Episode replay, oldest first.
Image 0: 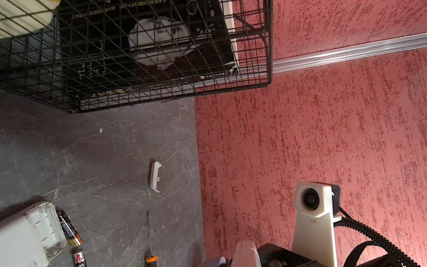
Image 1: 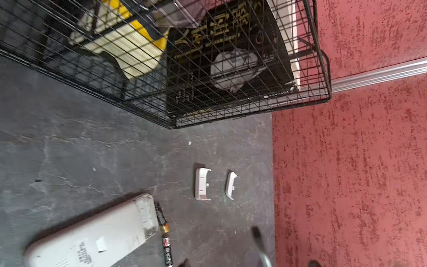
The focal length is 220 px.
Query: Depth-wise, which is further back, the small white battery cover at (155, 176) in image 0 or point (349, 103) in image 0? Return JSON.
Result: {"answer": "point (349, 103) in image 0"}
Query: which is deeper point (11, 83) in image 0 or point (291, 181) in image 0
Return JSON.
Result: {"answer": "point (291, 181) in image 0"}
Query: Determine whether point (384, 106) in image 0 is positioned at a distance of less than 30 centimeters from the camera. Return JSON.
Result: {"answer": false}
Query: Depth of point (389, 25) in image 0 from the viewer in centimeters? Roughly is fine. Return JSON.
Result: {"answer_cm": 65}
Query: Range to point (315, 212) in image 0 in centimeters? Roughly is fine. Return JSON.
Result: {"answer_cm": 21}
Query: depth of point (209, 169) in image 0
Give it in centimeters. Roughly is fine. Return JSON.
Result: {"answer_cm": 83}
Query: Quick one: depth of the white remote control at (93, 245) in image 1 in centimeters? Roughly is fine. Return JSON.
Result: {"answer_cm": 25}
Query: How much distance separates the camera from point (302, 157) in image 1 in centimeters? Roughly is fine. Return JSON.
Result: {"answer_cm": 78}
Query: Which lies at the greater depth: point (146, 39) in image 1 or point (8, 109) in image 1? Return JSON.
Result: {"answer": "point (146, 39) in image 1"}
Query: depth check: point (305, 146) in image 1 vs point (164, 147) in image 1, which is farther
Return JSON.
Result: {"answer": "point (305, 146) in image 1"}
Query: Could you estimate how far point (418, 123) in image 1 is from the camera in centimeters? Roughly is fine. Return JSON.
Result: {"answer_cm": 61}
